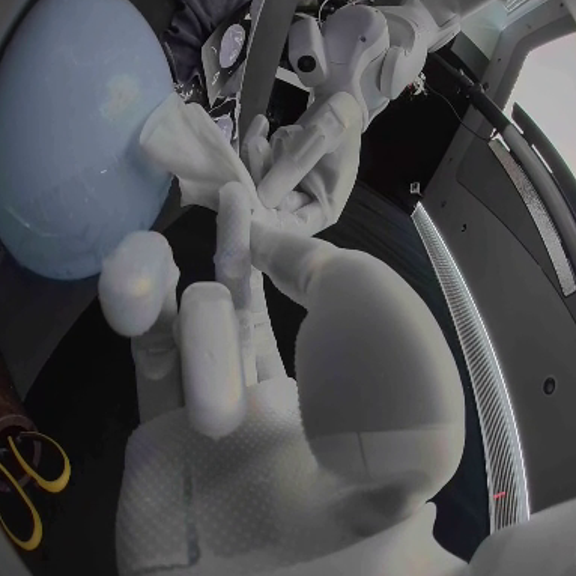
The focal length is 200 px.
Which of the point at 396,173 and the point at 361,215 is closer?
the point at 361,215

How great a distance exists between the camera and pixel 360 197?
1.787 meters

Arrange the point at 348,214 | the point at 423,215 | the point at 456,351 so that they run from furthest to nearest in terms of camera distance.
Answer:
the point at 423,215, the point at 348,214, the point at 456,351

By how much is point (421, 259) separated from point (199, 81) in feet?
6.262

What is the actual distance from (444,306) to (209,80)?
1.761m

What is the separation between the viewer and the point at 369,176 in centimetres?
225.5

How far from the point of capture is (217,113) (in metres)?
0.369

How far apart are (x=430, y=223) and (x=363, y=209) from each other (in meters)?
0.961

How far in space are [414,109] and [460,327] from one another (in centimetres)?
212.8

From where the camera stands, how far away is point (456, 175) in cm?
165.7

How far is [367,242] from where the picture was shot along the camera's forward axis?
51.99 inches

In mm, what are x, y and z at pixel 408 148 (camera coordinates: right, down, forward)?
(1507, -1412, 2041)

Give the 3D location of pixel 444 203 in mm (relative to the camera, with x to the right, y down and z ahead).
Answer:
(1732, -750, 1767)

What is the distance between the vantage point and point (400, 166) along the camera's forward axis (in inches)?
84.60

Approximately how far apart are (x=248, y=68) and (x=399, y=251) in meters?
1.483

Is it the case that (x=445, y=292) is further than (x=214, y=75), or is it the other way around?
(x=445, y=292)

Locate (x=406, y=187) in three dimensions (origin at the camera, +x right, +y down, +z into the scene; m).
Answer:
(1.544, -1.054, 2.239)

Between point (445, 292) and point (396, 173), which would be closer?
point (445, 292)

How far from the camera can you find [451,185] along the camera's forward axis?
170.3 centimetres

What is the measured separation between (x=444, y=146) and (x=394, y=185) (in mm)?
871

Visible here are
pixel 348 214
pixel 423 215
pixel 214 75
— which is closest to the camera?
pixel 214 75

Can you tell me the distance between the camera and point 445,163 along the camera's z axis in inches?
74.23

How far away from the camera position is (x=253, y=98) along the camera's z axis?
1.607 feet
